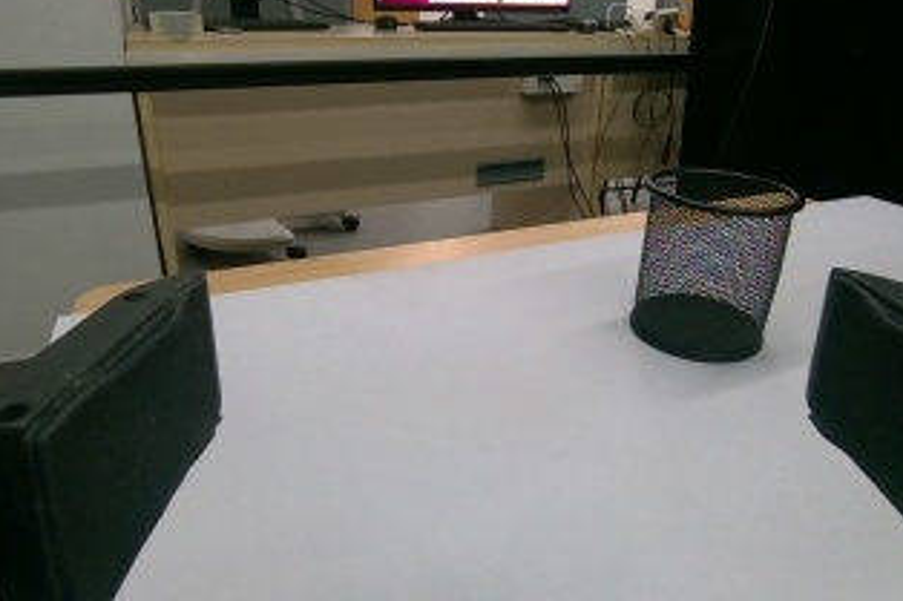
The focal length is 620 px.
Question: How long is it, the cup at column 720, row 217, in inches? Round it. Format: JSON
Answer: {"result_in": 5}

